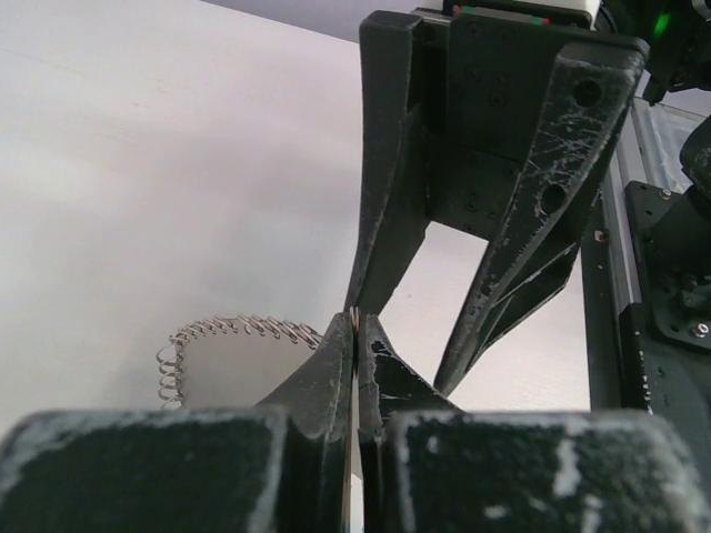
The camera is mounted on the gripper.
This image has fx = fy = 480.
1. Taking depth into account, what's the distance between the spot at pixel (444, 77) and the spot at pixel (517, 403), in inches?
8.9 inches.
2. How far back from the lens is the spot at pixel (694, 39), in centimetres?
20.7 centimetres.
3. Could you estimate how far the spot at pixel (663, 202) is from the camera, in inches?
18.4 inches.
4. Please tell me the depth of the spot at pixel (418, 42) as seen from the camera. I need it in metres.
0.160 metres.
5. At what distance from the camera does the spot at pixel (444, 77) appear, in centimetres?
17.2 centimetres.
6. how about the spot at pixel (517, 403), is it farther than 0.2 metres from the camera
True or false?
True.
